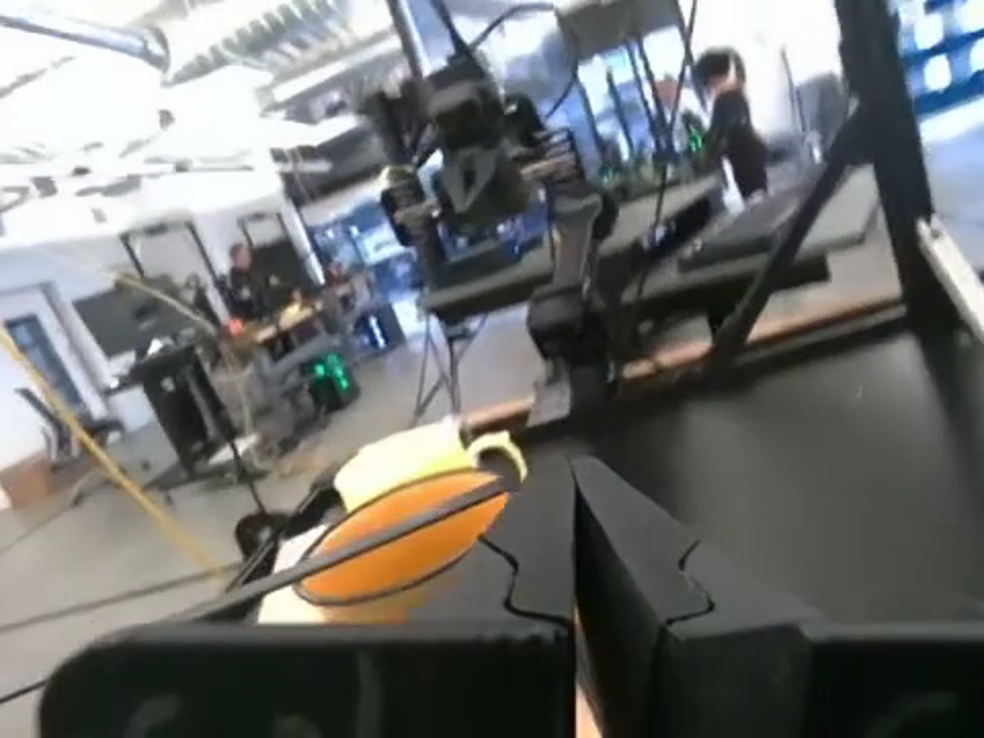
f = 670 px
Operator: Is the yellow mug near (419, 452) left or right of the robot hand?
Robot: left
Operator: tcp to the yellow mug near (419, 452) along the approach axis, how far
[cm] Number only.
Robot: 29.8
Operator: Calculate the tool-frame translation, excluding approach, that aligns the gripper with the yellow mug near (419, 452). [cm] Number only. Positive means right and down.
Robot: -7.1, 14.1
